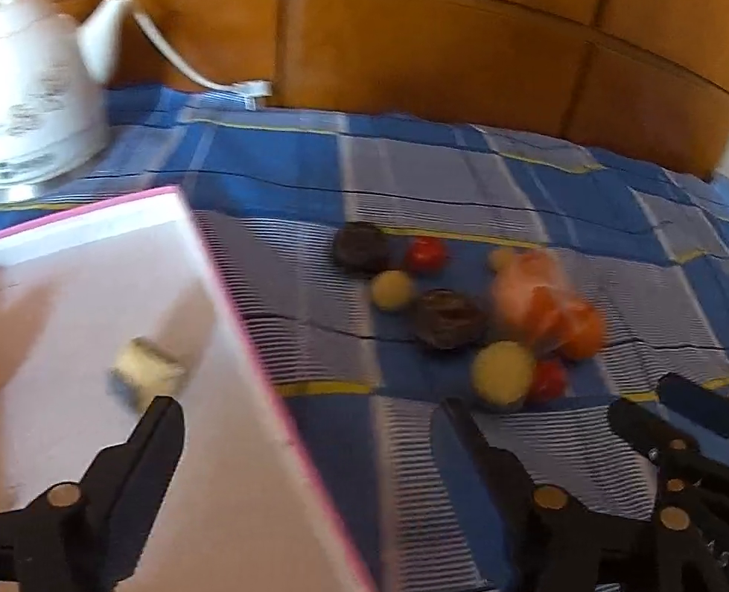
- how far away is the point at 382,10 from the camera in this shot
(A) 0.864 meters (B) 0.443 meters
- B
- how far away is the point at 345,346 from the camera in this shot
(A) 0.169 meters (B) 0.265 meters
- B
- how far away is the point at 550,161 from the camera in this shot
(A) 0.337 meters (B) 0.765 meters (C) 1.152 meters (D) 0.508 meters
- D
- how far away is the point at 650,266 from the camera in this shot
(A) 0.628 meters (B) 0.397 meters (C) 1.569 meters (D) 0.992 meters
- B
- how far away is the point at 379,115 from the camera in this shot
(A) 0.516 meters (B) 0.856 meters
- A
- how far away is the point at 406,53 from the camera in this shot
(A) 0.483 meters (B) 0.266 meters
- A
